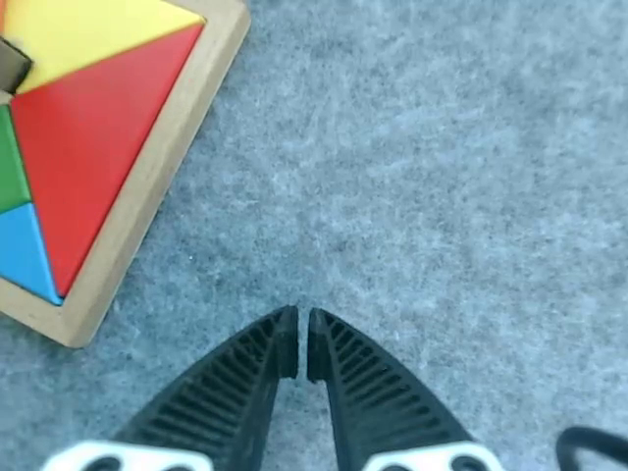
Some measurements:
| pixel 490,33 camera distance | 14.6 centimetres |
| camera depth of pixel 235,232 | 14.3 centimetres |
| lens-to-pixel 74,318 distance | 13.3 centimetres |
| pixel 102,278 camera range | 13.4 centimetres |
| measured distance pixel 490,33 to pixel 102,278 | 14.5 centimetres |
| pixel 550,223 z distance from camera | 13.7 centimetres |
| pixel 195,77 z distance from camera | 14.1 centimetres |
